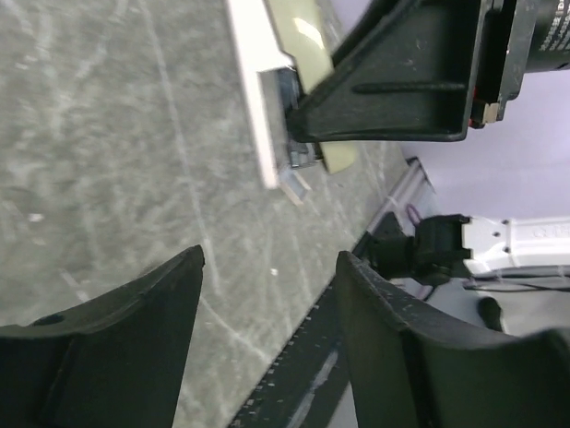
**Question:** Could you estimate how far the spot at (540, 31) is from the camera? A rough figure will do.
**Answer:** 16 cm.

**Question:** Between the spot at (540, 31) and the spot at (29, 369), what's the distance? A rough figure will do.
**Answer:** 21 cm.

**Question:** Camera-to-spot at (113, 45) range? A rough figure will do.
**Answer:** 34 cm.

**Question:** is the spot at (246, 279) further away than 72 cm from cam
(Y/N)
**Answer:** N.

